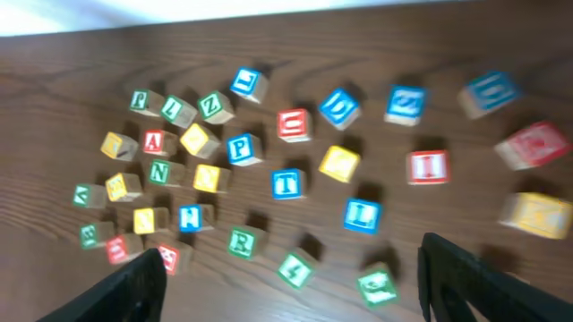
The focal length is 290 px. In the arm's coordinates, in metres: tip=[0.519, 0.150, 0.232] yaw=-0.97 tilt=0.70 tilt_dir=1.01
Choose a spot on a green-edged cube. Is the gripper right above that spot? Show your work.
Green-edged cube: pixel (374, 283)
Where the gripper would land: (353, 234)
Error right in the image ≈ 0.020 m
Error up in the image ≈ -0.043 m
Image right, in the arm's axes = (cos(yaw), sin(yaw)) = (cos(-0.97), sin(-0.97)) = (0.565, -0.825)
Image up, in the arm's axes = (-sin(yaw), cos(yaw)) = (0.825, 0.565)
Move = error right × image right + error up × image up = 0.020 × (0.565, -0.825) + (-0.043) × (0.825, 0.565) = (-0.024, -0.041) m
New position = tip + move = (0.519, 0.150) + (-0.024, -0.041) = (0.495, 0.109) m
Length of the move = √((-0.024)² + (-0.041)²) = 0.048 m
Lined up (within 0.02 m)? 0.048 ≥ 0.02, so no
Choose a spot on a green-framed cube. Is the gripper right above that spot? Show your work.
Green-framed cube: pixel (216, 107)
Where the gripper would land: (353, 234)
Error right in the image ≈ -0.155 m
Error up in the image ≈ 0.147 m
Image right, in the arm's axes = (cos(yaw), sin(yaw)) = (cos(-0.97), sin(-0.97)) = (0.565, -0.825)
Image up, in the arm's axes = (-sin(yaw), cos(yaw)) = (0.825, 0.565)
Move = error right × image right + error up × image up = -0.155 × (0.565, -0.825) + 0.147 × (0.825, 0.565) = (0.034, 0.211) m
New position = tip + move = (0.519, 0.150) + (0.034, 0.211) = (0.553, 0.361) m
Length of the move = √(0.034² + 0.211²) = 0.214 m
Lined up (within 0.02 m)? 0.214 ≥ 0.02, so no
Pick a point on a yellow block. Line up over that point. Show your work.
Yellow block: pixel (341, 160)
Where the gripper would land: (353, 234)
Error right in the image ≈ -0.006 m
Error up in the image ≈ 0.074 m
Image right, in the arm's axes = (cos(yaw), sin(yaw)) = (cos(-0.97), sin(-0.97)) = (0.565, -0.825)
Image up, in the arm's axes = (-sin(yaw), cos(yaw)) = (0.825, 0.565)
Move = error right × image right + error up × image up = -0.006 × (0.565, -0.825) + 0.074 × (0.825, 0.565) = (0.058, 0.047) m
New position = tip + move = (0.519, 0.150) + (0.058, 0.047) = (0.577, 0.197) m
Length of the move = √(0.058² + 0.047²) = 0.075 m
Lined up to begin with (within 0.02 m)? 0.075 ≥ 0.02, so no
